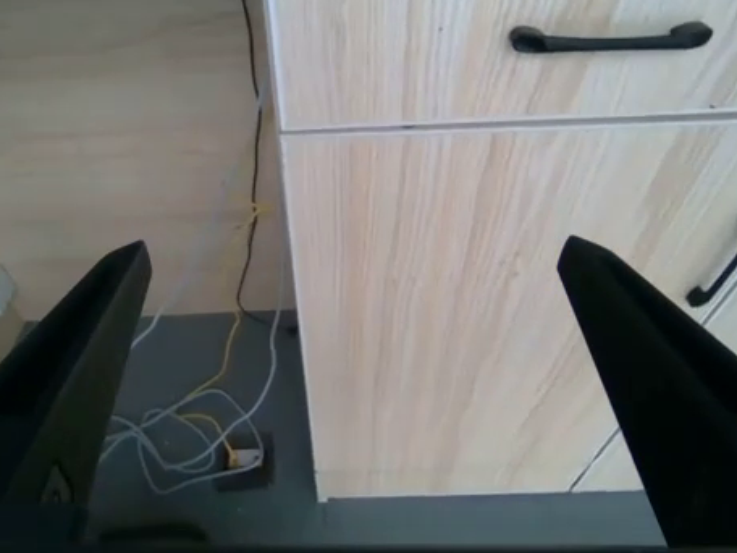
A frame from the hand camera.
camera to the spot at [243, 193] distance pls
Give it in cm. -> The z-distance from the camera to the spot at [243, 193] is 103 centimetres.
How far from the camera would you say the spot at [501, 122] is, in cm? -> Measured from the camera, the spot at [501, 122] is 41 centimetres away.
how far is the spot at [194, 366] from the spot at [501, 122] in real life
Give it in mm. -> The segment joining the spot at [501, 122] and the spot at [194, 366] has a length of 984 millimetres.
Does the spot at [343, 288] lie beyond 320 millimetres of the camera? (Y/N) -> Y.
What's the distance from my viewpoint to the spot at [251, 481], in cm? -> The depth of the spot at [251, 481] is 104 centimetres.
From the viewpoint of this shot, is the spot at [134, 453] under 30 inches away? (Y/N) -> N.
